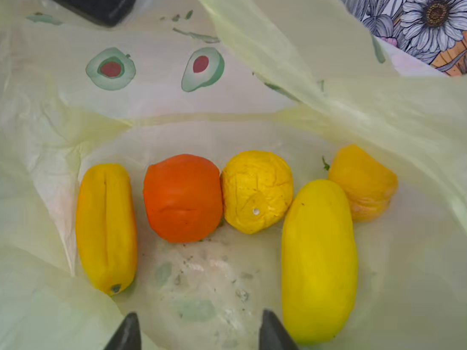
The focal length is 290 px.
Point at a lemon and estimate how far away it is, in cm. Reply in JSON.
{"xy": [257, 190], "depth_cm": 23.5}
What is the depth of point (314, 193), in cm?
23.6
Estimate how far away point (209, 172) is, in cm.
24.7
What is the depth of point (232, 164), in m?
0.25
